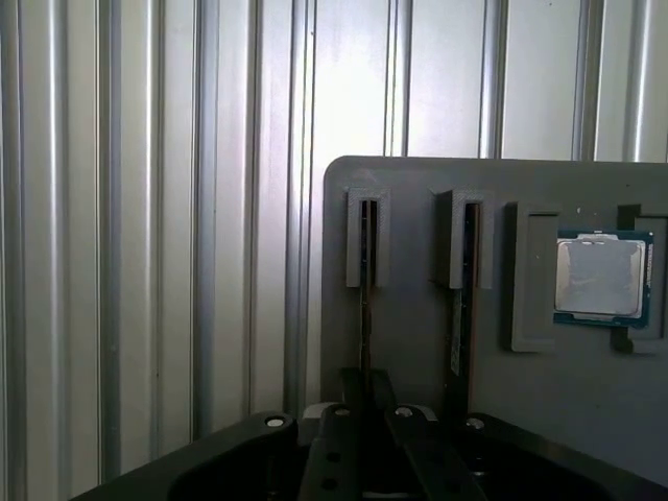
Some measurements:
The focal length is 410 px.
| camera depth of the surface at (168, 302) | 16.9 cm |
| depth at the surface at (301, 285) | 16.9 cm |
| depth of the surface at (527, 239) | 15.5 cm |
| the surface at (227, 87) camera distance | 16.6 cm |
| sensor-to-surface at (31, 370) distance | 17.0 cm |
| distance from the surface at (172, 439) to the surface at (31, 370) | 6.6 cm |
